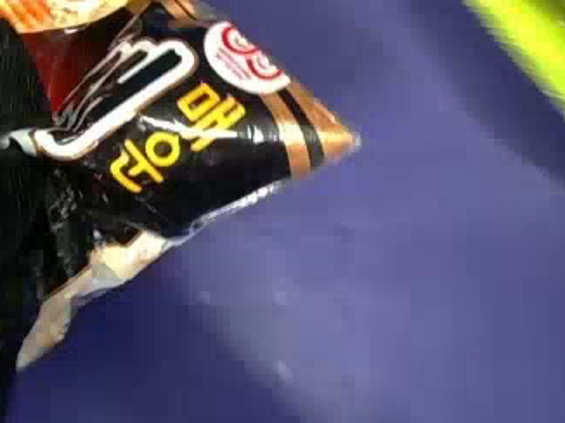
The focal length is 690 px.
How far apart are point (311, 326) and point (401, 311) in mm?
33

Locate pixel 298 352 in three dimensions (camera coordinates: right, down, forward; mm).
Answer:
(6, 50, 254)

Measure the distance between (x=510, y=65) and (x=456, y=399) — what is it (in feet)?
0.395

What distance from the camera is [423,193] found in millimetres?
244

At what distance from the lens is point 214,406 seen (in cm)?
25.8

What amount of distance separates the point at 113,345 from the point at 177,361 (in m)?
0.025

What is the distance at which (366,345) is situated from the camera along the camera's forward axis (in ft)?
0.825

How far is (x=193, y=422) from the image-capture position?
0.850ft

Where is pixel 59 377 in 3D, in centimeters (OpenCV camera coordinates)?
(-8.3, 6.1, 26.0)

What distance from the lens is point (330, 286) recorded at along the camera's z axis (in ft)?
0.821

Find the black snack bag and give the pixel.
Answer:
[177,117]

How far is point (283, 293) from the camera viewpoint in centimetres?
25.2

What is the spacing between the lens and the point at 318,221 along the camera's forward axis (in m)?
0.248

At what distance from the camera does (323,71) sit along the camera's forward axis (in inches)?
9.52
